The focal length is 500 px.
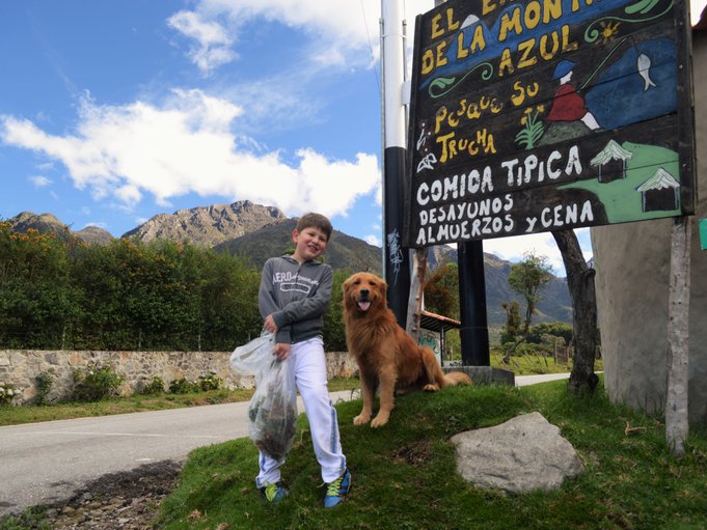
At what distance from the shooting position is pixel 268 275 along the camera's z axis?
4013mm

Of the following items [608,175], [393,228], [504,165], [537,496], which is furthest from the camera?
[393,228]

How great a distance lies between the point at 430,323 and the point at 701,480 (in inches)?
552

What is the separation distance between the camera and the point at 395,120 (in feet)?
26.1

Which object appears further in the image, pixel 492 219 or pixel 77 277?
pixel 77 277

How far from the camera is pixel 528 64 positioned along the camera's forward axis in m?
5.06

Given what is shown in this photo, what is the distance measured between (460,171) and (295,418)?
3.19m

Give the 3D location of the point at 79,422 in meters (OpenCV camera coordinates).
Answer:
(-6.27, 3.61, 11.42)

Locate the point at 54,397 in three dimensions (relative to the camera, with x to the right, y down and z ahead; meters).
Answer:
(-8.77, 3.90, 14.64)

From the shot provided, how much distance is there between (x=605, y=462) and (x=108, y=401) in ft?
49.9

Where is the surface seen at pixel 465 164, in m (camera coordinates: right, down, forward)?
(1.21, -1.09, 5.37)

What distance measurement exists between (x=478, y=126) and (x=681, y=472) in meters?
3.63

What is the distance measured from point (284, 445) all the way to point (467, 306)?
15.2ft

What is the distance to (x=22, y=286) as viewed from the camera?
15068 millimetres

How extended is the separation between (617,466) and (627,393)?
205cm

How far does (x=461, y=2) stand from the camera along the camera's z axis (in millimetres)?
5745

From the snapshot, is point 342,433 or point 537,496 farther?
point 342,433

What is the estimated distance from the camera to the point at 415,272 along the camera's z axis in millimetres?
5909

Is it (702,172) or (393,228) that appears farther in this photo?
(393,228)

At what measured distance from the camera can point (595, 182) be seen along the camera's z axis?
4.29 metres

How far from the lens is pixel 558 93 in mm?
4763

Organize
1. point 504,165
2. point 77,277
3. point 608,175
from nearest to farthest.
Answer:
point 608,175 → point 504,165 → point 77,277

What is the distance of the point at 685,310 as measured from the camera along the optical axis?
3.75 meters
